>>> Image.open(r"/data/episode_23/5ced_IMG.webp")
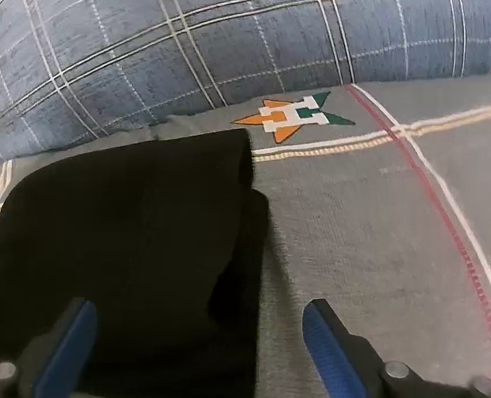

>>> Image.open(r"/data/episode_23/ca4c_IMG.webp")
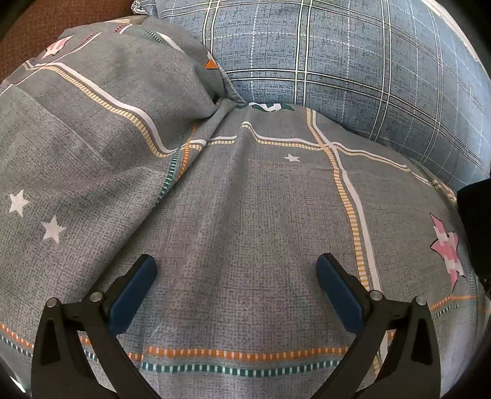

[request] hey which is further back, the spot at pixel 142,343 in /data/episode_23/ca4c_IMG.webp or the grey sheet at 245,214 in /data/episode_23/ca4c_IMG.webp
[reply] The grey sheet at 245,214 in /data/episode_23/ca4c_IMG.webp is further.
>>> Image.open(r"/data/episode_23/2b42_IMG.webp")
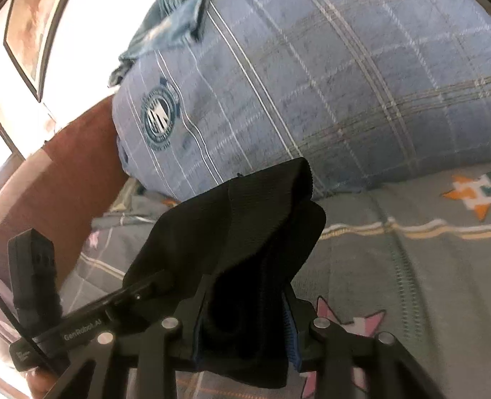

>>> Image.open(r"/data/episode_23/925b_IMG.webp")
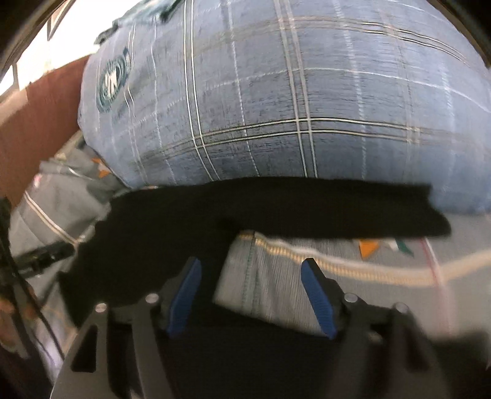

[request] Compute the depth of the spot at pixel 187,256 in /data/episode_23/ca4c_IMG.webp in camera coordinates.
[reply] 111mm, roughly.
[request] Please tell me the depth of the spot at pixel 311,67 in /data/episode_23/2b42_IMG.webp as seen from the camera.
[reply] The camera is 254mm from the spot at pixel 311,67 in /data/episode_23/2b42_IMG.webp.
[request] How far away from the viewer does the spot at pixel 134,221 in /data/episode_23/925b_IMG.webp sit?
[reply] Roughly 258mm from the viewpoint.
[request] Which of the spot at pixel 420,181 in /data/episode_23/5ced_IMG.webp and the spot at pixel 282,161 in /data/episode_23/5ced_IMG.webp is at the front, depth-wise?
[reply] The spot at pixel 420,181 in /data/episode_23/5ced_IMG.webp is the nearer one.
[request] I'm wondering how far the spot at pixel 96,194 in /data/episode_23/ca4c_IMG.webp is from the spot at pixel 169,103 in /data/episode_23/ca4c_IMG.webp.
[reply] The distance is about 129mm.
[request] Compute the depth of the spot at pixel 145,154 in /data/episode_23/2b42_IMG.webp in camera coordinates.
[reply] The spot at pixel 145,154 in /data/episode_23/2b42_IMG.webp sits about 510mm away.
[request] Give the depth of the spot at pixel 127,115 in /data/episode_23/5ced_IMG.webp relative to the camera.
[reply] 379mm, roughly.
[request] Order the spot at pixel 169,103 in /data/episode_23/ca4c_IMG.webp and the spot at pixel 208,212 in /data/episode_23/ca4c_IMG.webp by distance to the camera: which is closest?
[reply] The spot at pixel 208,212 in /data/episode_23/ca4c_IMG.webp is nearer the lens.
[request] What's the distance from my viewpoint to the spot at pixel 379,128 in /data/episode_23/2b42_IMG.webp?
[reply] Approximately 244mm.
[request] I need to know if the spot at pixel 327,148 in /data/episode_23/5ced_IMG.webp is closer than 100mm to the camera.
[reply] No.
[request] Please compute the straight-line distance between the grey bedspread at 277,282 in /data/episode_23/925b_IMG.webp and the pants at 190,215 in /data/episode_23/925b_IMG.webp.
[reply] Roughly 137mm in a straight line.
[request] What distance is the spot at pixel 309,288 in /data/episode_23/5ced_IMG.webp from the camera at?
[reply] About 174mm from the camera.
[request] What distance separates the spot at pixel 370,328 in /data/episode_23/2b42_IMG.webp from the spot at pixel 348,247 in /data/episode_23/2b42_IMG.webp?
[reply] About 102mm.
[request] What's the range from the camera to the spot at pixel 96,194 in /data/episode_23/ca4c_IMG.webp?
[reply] 102mm, roughly.
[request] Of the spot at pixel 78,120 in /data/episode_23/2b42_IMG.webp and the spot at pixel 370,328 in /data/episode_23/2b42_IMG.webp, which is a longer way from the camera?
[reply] The spot at pixel 78,120 in /data/episode_23/2b42_IMG.webp, I'd say.
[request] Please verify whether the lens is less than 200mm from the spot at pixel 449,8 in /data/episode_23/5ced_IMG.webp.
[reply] No.
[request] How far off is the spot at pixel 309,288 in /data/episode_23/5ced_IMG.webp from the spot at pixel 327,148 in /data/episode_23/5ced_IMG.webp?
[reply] About 120mm apart.
